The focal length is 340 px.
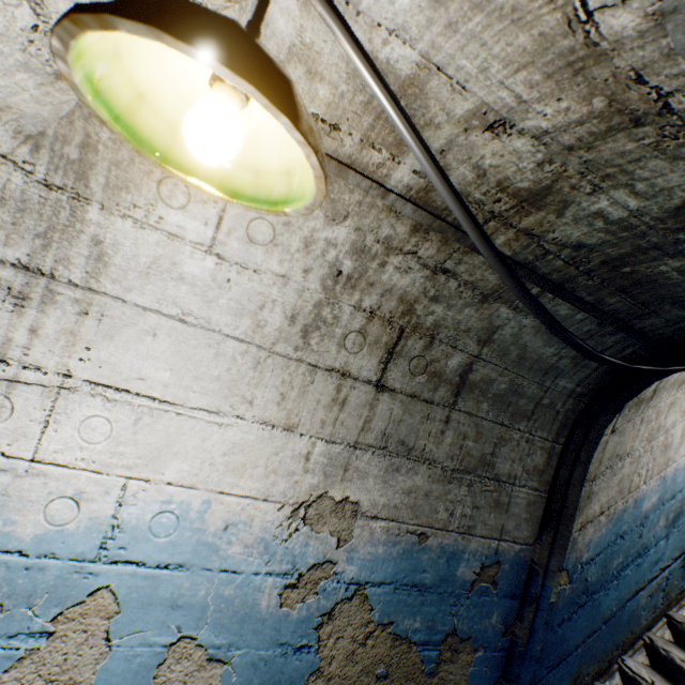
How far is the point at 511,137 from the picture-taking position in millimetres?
1014

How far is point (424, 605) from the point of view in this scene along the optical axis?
75.8 inches

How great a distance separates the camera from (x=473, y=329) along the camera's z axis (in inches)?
70.9

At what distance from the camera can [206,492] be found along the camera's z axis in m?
1.50

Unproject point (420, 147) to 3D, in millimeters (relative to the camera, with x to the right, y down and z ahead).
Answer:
(187, -470, 824)

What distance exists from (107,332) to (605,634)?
3.75 m

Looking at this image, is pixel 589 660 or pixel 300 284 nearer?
pixel 300 284

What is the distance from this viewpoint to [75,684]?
1.35 m

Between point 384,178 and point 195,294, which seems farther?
point 195,294

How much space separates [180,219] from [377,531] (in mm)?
1749

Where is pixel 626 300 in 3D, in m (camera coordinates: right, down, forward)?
(1.36, -0.20, 1.64)

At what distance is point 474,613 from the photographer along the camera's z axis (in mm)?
2055

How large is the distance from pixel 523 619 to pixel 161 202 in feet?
9.94

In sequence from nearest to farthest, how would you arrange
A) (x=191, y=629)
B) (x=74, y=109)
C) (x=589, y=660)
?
(x=74, y=109) → (x=191, y=629) → (x=589, y=660)

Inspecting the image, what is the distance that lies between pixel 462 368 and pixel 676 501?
8.22ft

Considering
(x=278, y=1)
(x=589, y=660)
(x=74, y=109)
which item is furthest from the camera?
(x=589, y=660)

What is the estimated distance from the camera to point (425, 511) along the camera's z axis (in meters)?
1.91

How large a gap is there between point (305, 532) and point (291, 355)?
866 millimetres

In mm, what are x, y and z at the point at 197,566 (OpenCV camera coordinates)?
(-634, 979, 1496)

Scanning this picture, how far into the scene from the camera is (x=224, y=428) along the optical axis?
1522mm

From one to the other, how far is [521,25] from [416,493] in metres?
1.90

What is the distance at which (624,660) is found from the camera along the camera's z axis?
8.28ft

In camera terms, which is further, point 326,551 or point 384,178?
point 326,551
